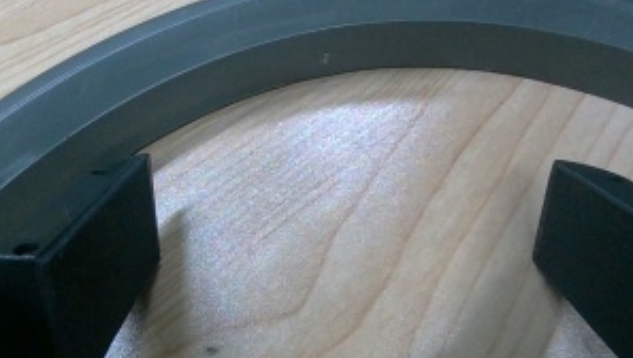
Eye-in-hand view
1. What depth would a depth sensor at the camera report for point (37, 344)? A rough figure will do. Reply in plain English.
In this image, the depth of point (37, 344) is roughly 6 centimeters.
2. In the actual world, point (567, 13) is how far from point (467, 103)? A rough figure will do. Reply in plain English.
From point (567, 13) to point (467, 103) it is 3 centimeters.
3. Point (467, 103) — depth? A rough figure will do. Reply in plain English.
Relative to the camera, point (467, 103) sits at a depth of 12 centimeters.
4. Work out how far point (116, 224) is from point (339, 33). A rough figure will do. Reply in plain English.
Straight-line distance, point (116, 224) to point (339, 33): 7 centimeters.
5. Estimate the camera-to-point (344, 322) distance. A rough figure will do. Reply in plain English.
The depth of point (344, 322) is 10 centimeters.
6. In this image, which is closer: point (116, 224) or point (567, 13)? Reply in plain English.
Of point (567, 13) and point (116, 224), the one nearer the lens is point (116, 224).
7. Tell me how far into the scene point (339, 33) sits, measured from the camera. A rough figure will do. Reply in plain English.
Measured from the camera, point (339, 33) is 11 centimeters away.
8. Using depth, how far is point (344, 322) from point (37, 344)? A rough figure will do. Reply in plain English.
The segment joining point (344, 322) and point (37, 344) has a length of 6 centimeters.
